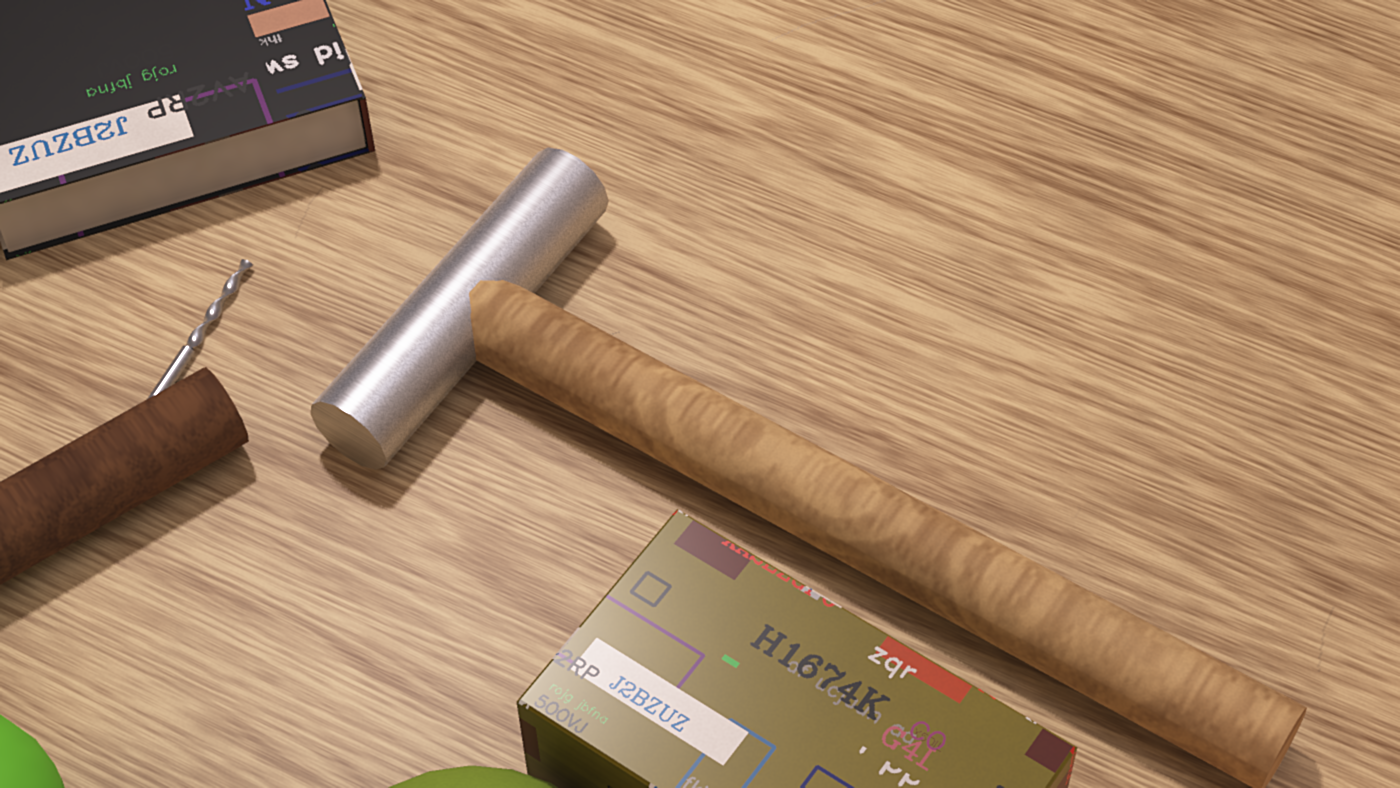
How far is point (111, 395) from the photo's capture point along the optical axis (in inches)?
29.59

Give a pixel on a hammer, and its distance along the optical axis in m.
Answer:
[771,473], 0.705 m

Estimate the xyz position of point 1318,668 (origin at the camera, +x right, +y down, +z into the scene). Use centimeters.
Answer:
(16.7, 7.4, 69.5)

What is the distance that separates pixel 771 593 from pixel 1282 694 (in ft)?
0.475

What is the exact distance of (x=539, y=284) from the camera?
0.760m

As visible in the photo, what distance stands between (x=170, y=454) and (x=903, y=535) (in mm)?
204

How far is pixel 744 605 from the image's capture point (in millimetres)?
622

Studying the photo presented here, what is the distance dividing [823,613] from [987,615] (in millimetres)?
78

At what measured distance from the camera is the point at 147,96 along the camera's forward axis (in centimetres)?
78.2

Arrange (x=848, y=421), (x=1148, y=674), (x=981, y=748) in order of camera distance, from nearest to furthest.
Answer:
(x=981, y=748)
(x=1148, y=674)
(x=848, y=421)

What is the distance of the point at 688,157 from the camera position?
2.624ft

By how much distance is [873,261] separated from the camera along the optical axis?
0.776m

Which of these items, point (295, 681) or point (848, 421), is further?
point (848, 421)

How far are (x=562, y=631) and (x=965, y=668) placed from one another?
0.110m

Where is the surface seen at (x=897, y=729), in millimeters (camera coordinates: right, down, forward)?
(46, 79, 603)

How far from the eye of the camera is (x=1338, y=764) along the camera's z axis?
679 mm

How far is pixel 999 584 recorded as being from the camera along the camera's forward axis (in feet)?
2.240

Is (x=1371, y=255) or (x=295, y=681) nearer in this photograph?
(x=295, y=681)
